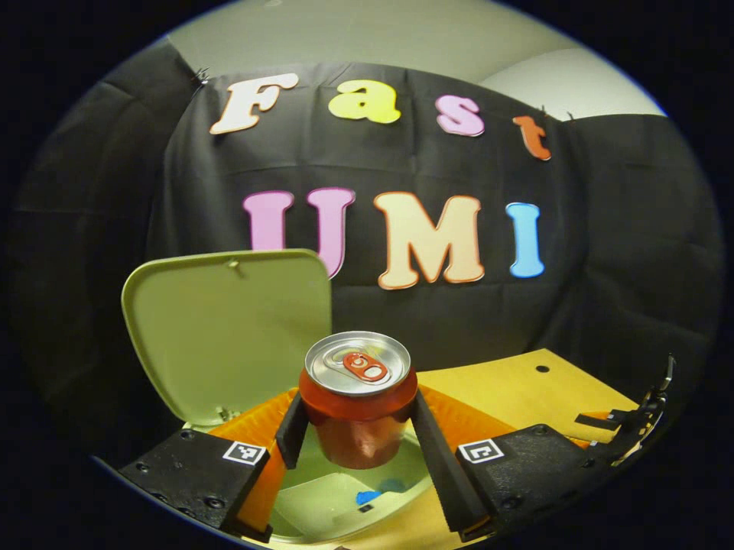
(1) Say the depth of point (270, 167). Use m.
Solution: 0.568
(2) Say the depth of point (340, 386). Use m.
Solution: 0.090
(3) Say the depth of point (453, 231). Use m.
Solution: 0.669
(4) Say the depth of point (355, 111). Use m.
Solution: 0.594
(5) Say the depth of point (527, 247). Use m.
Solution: 0.708
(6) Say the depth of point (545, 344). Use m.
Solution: 0.754
